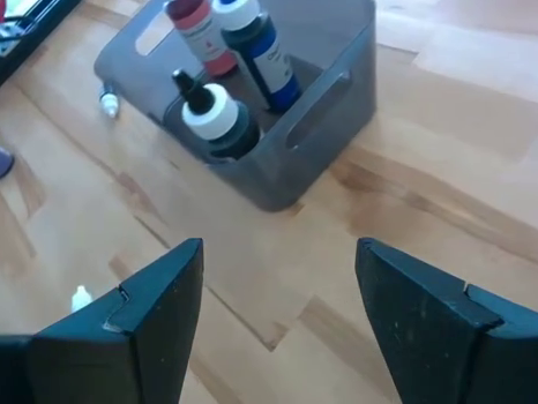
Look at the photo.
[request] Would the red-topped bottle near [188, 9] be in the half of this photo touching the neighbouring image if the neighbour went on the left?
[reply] yes
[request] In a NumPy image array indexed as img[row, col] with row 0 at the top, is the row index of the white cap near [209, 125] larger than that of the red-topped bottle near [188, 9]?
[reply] yes
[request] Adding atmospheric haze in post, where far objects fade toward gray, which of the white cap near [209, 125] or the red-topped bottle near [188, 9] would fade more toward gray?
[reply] the red-topped bottle
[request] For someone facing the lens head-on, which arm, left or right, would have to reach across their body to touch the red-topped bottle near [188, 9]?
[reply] left
